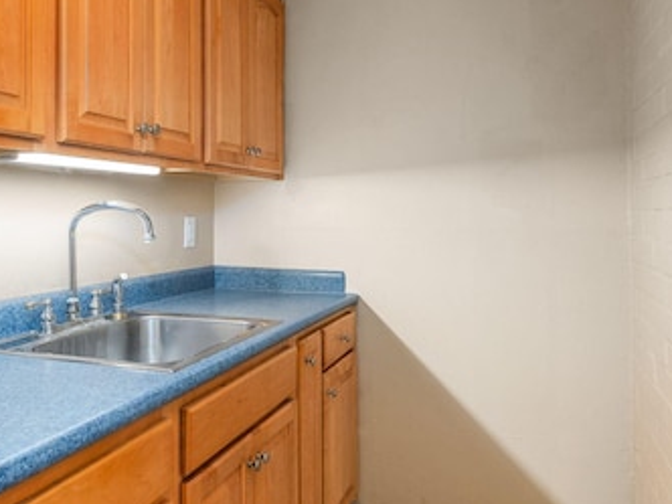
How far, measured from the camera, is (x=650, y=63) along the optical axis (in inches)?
71.9

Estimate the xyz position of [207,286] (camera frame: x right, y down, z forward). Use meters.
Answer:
(-0.55, 0.14, 2.51)

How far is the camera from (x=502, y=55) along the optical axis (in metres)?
2.25

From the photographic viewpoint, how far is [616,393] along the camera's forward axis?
218 cm

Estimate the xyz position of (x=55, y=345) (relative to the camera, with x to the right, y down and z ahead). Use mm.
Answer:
(-733, 243, 1522)

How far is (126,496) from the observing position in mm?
1000

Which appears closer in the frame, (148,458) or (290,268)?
(148,458)

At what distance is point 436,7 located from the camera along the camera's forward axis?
7.62 ft

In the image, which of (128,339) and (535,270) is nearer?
(128,339)

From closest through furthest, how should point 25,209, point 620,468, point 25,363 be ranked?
point 25,363
point 25,209
point 620,468

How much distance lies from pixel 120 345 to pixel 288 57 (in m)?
1.36

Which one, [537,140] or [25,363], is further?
[537,140]

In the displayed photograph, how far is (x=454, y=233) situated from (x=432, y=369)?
517mm

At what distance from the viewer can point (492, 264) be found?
2273 millimetres

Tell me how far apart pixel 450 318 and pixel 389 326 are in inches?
9.1

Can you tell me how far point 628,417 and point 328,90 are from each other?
1.60 m

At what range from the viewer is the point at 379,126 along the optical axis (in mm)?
2388

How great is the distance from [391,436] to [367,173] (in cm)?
103

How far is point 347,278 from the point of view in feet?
7.97

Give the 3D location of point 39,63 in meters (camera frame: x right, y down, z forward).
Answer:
(-0.62, -0.39, 1.22)

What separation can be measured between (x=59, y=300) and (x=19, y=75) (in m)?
0.72

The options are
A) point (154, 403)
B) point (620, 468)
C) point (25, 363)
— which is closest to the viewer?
point (154, 403)

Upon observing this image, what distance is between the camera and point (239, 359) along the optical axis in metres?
1.38
